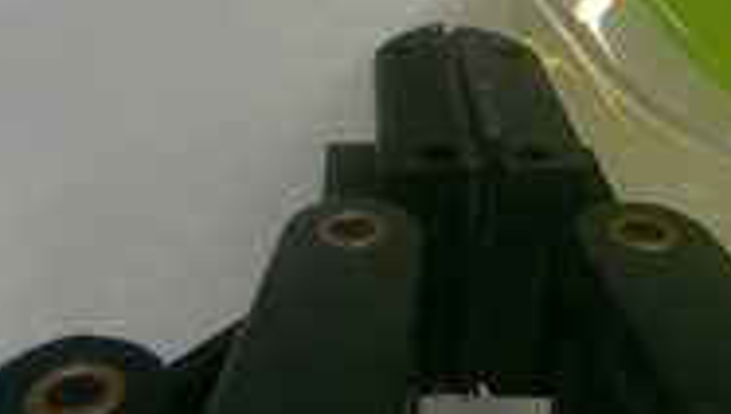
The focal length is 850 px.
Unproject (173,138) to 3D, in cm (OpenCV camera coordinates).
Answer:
(-2.9, -1.1, 12.9)

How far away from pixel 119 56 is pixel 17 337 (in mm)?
45

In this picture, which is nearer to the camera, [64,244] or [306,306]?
[306,306]

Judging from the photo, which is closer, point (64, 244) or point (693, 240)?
point (693, 240)

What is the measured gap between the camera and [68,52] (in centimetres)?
13.4

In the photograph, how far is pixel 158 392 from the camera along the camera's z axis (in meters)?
0.06

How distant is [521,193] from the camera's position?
0.08 m

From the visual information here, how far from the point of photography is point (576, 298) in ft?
0.25

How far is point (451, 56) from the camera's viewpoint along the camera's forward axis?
0.11 m

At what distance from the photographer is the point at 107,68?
0.13 metres

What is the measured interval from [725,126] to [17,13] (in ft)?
0.36

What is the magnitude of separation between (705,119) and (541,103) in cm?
3.5

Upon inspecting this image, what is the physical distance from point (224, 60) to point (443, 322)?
66mm

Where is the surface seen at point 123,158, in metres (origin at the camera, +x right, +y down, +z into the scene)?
(-0.036, -0.008, 0.128)

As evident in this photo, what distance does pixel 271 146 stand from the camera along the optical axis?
0.13m

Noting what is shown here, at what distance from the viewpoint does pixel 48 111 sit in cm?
13.0

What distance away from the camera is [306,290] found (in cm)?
7.1

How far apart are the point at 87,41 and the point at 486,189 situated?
7.9 centimetres

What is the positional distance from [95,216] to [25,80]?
2.7cm

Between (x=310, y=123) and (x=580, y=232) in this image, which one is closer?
(x=580, y=232)

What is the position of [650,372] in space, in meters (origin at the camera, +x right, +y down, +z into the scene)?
(0.021, 0.012, 0.062)
